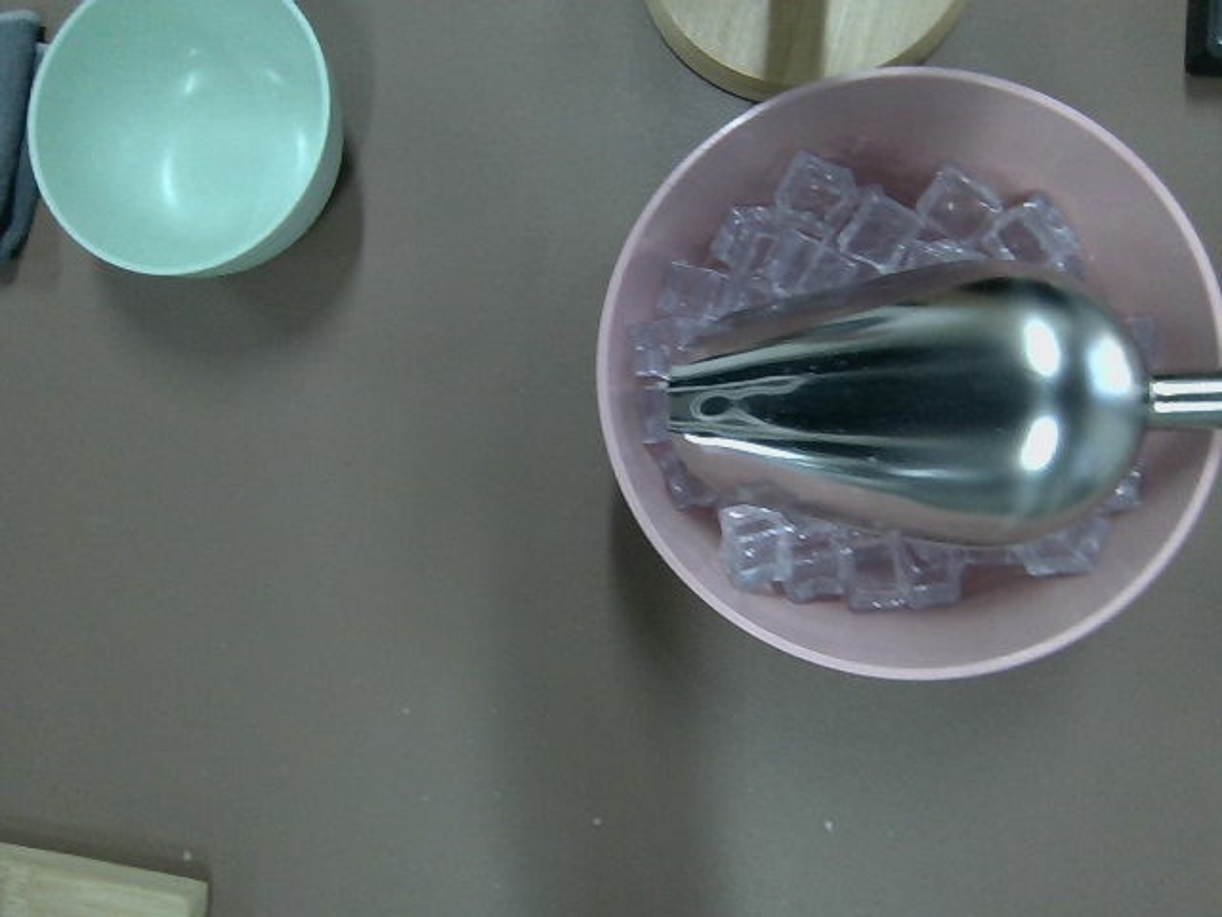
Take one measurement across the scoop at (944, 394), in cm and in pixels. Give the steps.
Real span ≈ 8.8 cm
Edge pixels: (944, 266), (944, 539)
Span in pixels = 539 − 266 = 273 px
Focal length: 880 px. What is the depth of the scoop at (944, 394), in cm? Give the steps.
Depth = focal length × real span ÷ span in pixels = 880 × 8.8 ÷ 273 = 28.4 cm
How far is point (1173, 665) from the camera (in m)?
0.36
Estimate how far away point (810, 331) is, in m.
0.29
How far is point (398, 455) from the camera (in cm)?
40.1
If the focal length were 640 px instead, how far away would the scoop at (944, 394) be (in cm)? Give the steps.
Depth = focal length × real span ÷ span in pixels = 640 × 8.8 ÷ 273 = 20.6 cm
